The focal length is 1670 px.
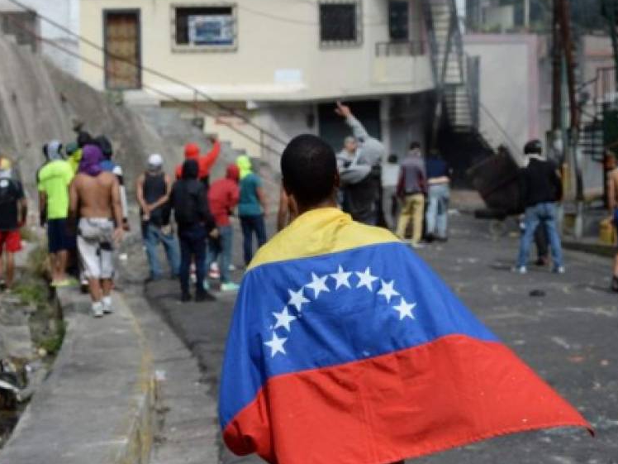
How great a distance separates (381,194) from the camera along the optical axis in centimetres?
2035

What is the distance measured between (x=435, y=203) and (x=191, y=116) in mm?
15273

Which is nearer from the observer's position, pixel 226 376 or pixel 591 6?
pixel 226 376

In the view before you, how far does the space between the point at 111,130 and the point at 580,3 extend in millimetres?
14448

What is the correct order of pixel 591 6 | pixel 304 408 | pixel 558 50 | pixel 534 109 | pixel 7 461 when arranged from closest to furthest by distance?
1. pixel 304 408
2. pixel 7 461
3. pixel 558 50
4. pixel 591 6
5. pixel 534 109

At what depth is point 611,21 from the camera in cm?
3552

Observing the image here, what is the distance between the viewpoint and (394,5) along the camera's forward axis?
1811 inches

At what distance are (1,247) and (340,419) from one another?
14146 millimetres

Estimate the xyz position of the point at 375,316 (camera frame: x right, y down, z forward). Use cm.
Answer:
(21, 27, 536)

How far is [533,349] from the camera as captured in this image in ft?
45.2

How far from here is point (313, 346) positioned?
537 centimetres

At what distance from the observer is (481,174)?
34485 mm

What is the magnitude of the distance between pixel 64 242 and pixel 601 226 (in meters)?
12.9

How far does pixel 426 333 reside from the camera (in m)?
5.35

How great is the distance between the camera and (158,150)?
3676cm

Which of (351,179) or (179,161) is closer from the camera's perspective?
(351,179)

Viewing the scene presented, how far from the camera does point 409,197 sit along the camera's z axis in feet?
89.7

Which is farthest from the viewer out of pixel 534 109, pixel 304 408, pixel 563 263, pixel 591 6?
pixel 534 109

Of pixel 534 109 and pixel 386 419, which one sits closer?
pixel 386 419

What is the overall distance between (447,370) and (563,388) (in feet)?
21.4

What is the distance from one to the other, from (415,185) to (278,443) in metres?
22.2

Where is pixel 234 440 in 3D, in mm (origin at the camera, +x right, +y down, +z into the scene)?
(-241, 671, 5368)

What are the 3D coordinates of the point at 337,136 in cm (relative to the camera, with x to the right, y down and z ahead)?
(78, -262, 4551)
